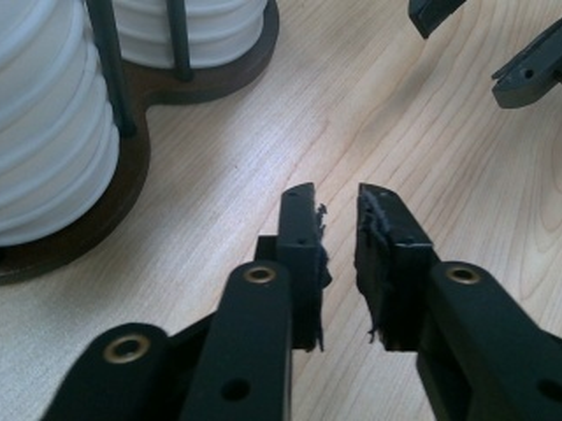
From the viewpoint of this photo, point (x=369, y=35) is 227 millimetres away.
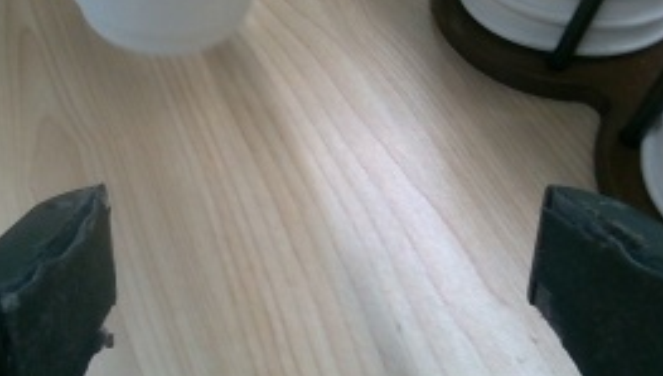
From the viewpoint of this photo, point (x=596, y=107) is 209 millimetres away.
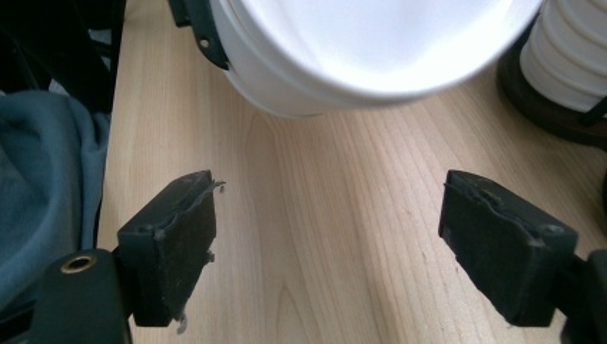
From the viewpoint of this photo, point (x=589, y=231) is 160 millimetres away.
